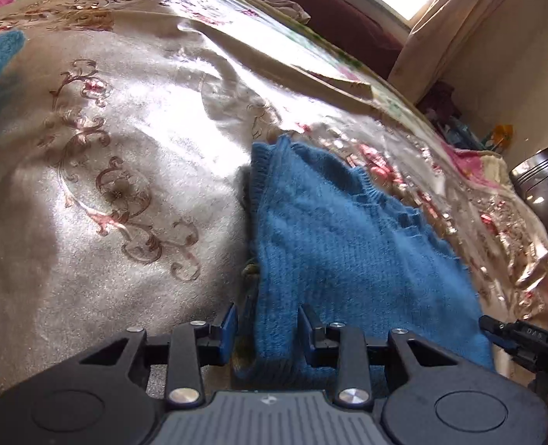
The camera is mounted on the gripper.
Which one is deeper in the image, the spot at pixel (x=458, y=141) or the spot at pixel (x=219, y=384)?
The spot at pixel (x=458, y=141)
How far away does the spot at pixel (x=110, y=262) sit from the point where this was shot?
Around 13.3 cm
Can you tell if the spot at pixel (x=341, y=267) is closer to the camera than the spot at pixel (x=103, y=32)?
Yes
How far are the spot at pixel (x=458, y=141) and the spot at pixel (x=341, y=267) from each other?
Around 155.1 cm
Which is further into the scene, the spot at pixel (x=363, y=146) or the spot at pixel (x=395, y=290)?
The spot at pixel (x=363, y=146)
